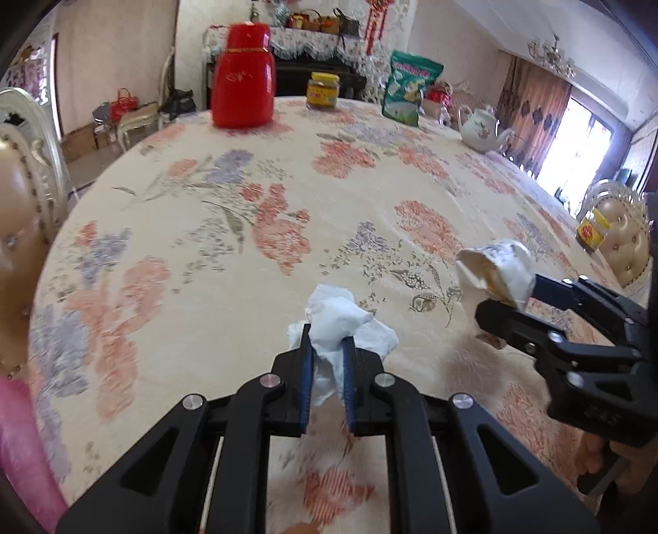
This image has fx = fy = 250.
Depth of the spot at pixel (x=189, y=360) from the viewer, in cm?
14.3

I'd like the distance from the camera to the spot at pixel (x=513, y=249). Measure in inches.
4.6

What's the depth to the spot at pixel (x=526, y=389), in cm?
15.8

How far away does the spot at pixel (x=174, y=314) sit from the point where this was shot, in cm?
16.3

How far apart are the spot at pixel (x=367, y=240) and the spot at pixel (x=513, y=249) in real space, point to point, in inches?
6.0

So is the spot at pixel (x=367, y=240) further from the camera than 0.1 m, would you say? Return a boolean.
True

